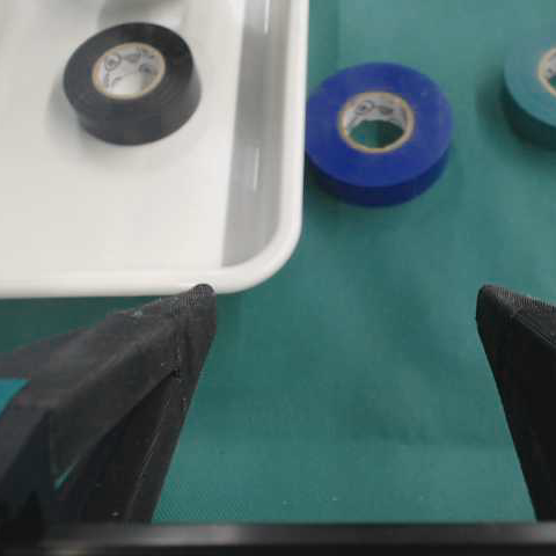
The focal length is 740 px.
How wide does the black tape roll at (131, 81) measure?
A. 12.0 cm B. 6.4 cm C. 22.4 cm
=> B
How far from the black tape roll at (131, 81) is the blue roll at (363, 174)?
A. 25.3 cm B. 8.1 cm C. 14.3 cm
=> C
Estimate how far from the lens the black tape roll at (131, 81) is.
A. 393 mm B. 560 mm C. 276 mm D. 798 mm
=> A
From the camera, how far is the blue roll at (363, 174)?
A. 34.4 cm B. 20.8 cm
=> A
